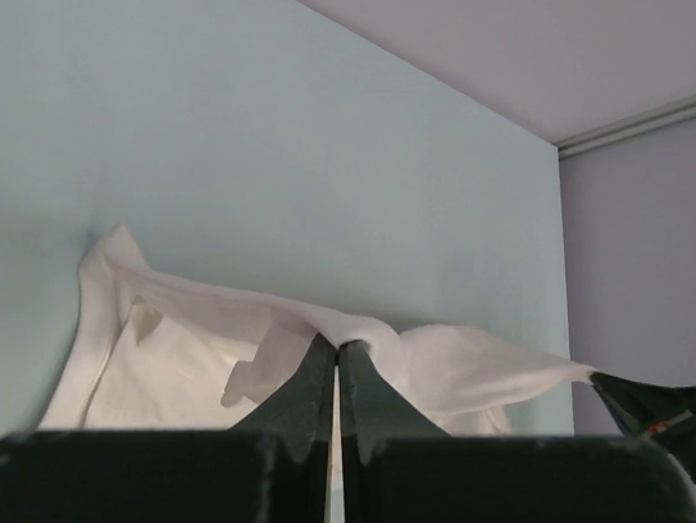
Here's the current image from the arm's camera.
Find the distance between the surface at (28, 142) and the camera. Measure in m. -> 0.385 m.
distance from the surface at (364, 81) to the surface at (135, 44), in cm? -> 28.5 cm.
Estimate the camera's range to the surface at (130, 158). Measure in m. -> 0.433 m.
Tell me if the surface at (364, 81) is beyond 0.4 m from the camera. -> Yes.
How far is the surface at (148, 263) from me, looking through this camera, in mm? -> 428 mm.
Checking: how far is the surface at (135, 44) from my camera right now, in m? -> 0.453 m.
